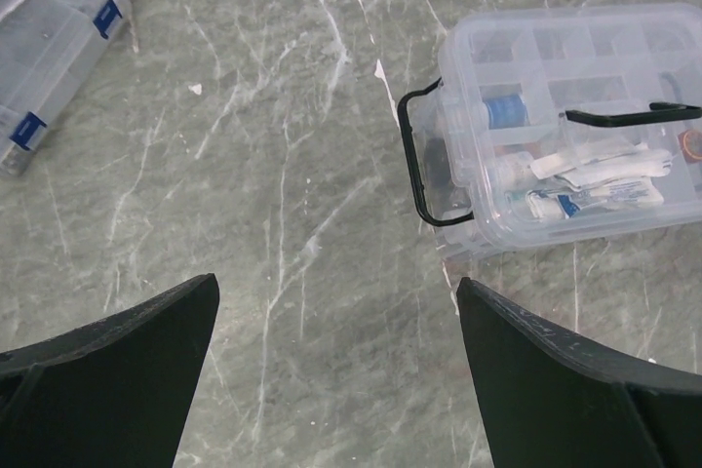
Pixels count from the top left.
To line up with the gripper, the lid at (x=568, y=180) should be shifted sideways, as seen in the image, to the left.
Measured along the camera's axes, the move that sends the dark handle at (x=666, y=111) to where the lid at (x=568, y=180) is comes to 49 mm to the left, 41 mm down and 26 mm forward.
